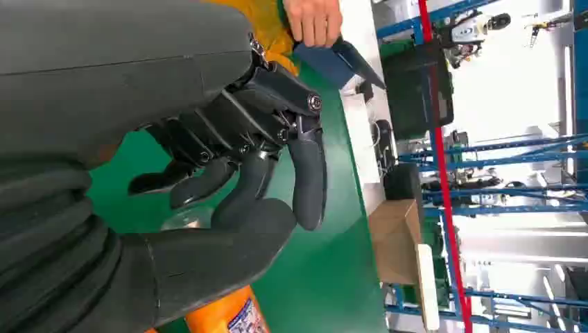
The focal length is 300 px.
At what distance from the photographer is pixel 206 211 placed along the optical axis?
0.347 m

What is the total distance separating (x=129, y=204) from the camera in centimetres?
27.0

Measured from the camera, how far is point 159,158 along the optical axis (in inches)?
11.90

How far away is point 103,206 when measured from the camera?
0.250m

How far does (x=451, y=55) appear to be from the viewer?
3468 millimetres

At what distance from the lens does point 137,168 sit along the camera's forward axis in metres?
0.281

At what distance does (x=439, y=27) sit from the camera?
321.2 cm
